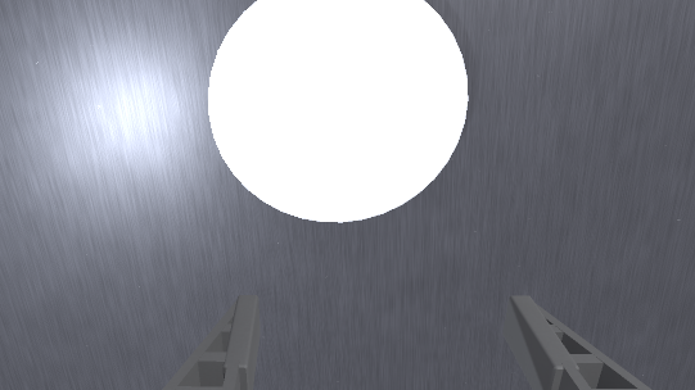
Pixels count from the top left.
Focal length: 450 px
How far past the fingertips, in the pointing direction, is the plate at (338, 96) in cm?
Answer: 29.7 cm in the pointing direction.
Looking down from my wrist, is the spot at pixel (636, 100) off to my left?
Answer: No
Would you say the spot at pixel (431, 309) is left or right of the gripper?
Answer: Going by the photo, right.
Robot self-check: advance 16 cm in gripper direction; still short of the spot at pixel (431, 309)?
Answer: Yes
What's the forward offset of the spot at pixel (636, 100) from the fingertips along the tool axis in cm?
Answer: It's 30.3 cm.
